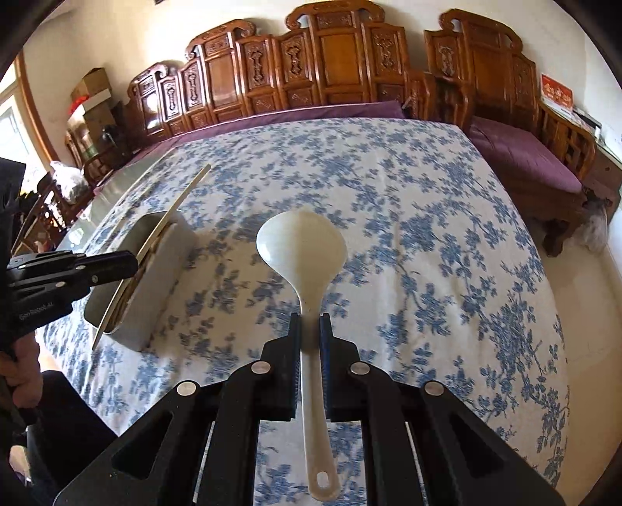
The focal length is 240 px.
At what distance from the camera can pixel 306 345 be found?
0.371 feet

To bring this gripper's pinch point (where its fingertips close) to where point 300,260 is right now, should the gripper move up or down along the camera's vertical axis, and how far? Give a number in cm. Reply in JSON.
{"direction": "up", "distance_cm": 3.7}

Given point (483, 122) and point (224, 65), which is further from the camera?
point (224, 65)

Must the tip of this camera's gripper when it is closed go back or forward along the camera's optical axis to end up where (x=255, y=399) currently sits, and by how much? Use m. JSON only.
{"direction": "back", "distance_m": 0.065}

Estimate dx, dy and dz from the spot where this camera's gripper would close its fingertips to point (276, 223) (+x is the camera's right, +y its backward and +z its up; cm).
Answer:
(-2.1, -1.3, 6.0)

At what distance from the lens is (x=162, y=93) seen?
1.164 metres

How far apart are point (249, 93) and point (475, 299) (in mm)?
1459

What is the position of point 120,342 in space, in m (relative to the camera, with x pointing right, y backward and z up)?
(-0.231, -0.213, -0.097)

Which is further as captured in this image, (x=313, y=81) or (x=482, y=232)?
(x=313, y=81)

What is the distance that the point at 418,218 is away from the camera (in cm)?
30.0

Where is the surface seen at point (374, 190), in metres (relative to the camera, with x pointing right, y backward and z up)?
(0.101, -0.350, 0.111)

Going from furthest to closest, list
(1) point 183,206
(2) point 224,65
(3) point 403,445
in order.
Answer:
1. (2) point 224,65
2. (1) point 183,206
3. (3) point 403,445

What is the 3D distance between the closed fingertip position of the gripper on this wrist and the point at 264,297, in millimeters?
142

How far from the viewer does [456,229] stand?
0.911ft

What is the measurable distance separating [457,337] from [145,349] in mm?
357

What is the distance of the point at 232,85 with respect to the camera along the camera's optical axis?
108.9 centimetres

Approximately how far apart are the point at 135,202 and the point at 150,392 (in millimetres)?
510

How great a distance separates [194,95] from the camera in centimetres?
115.8

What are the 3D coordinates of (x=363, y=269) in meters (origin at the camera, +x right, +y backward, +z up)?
(0.060, -0.263, -0.008)

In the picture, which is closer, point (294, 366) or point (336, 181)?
point (294, 366)

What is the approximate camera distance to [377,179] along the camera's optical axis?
36.9 cm

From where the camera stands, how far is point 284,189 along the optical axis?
0.388 meters

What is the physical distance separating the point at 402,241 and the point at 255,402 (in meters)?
0.262

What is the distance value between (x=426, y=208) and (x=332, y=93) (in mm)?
1082

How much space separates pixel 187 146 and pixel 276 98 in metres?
0.701

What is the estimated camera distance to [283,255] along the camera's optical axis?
0.122 metres

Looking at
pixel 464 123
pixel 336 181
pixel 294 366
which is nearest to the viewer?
pixel 294 366
